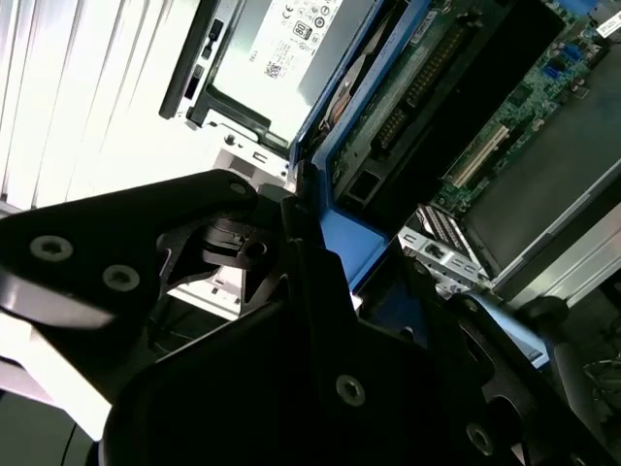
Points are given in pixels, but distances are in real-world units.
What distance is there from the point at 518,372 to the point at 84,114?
20.48 inches

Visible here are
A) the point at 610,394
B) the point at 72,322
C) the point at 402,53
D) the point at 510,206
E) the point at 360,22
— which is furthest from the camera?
the point at 610,394

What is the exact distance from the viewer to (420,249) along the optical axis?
13.58 inches

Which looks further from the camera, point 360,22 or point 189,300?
point 189,300

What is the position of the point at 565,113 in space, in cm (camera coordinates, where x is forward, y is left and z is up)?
(41.3, -27.8, 12.8)

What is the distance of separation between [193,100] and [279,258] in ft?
0.749

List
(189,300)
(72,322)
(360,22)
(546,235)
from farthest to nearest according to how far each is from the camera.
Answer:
(189,300) → (546,235) → (360,22) → (72,322)

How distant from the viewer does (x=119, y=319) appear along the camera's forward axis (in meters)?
0.064

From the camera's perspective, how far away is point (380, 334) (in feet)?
0.291

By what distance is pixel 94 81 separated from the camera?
44.3 centimetres

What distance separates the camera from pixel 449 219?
0.480 meters

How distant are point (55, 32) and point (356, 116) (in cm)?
43.5

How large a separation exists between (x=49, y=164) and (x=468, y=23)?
0.550 meters

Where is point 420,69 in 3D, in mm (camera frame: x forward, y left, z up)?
(120, -35, 51)

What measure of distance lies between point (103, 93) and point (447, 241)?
16.82 inches

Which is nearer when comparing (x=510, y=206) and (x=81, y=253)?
(x=81, y=253)

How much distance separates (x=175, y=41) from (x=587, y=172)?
0.429 metres

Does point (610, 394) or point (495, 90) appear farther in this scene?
point (610, 394)

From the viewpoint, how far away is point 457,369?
0.086m

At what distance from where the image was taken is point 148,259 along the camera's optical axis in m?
0.075

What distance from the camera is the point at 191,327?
1.734m

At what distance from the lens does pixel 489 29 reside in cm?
10.6

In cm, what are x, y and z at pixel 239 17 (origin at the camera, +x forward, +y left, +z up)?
(26.6, 4.9, 14.9)
